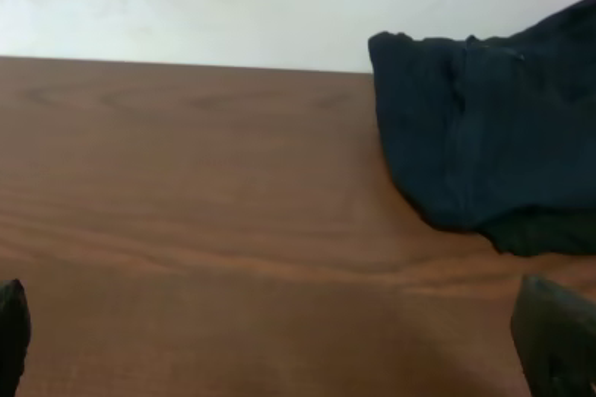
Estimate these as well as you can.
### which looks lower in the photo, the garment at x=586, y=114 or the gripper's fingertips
the gripper's fingertips

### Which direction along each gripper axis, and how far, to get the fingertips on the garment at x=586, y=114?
right 25.9 centimetres, down 7.8 centimetres and forward 30.2 centimetres

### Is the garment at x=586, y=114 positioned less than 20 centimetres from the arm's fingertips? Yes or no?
no

